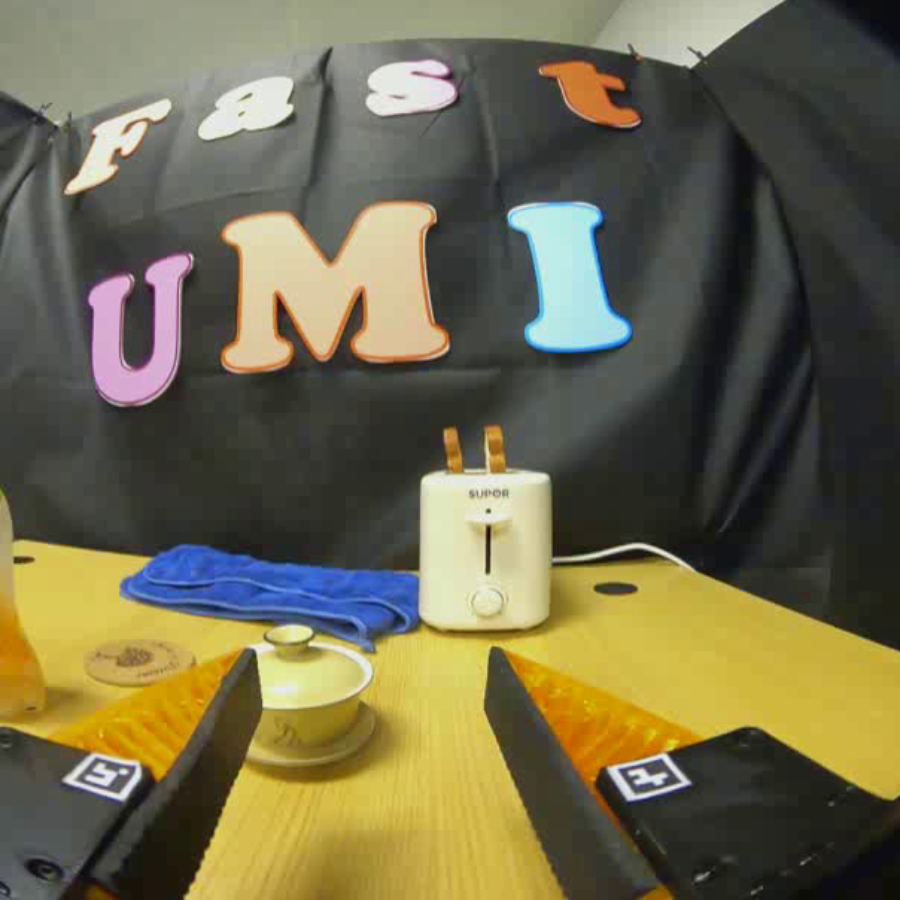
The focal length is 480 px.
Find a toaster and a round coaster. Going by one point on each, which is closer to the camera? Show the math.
Toaster: at (483, 549), depth: about 44.6 cm
Round coaster: at (139, 660), depth: about 33.9 cm
Comparison: 33.9 < 44.6
Answer: round coaster
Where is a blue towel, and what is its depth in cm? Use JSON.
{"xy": [270, 590], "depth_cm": 51.6}
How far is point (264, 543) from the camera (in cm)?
80.7
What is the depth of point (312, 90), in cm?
82.2
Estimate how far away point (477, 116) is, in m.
0.78
